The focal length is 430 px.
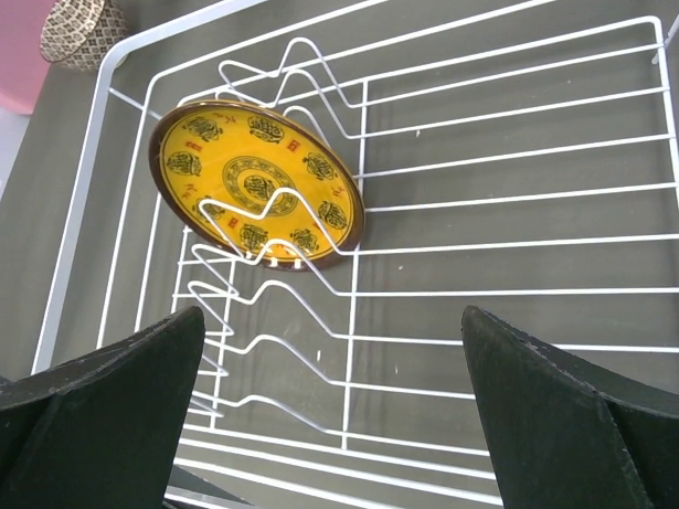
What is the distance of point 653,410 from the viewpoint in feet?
0.21

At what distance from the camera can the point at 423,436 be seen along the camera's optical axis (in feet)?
0.90

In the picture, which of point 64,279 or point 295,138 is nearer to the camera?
point 295,138

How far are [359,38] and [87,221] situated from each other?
358 mm

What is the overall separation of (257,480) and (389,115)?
298mm

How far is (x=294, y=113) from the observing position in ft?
1.27

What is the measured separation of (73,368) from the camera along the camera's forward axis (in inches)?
3.56

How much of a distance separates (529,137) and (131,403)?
0.29 m

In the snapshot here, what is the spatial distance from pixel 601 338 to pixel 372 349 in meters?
0.14

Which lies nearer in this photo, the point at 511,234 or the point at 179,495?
the point at 179,495

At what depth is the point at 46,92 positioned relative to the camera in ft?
2.01

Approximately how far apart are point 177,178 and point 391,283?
169mm

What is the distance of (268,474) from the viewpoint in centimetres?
31.7

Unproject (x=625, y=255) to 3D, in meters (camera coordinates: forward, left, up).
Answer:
(0.249, -0.167, -0.001)

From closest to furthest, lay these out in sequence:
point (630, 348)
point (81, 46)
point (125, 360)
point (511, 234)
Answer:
point (125, 360) < point (630, 348) < point (511, 234) < point (81, 46)

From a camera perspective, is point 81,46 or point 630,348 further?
point 81,46

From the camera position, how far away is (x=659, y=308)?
23.6 centimetres

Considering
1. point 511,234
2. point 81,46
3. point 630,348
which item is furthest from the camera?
point 81,46

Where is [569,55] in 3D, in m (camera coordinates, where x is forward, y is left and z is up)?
(0.293, -0.158, 0.137)

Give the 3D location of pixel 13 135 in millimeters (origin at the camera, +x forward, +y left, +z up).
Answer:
(675, 510, 187)

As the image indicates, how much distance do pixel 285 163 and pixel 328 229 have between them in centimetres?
5.7

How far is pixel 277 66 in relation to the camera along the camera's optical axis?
1.361 feet

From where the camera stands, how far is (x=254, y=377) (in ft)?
1.12
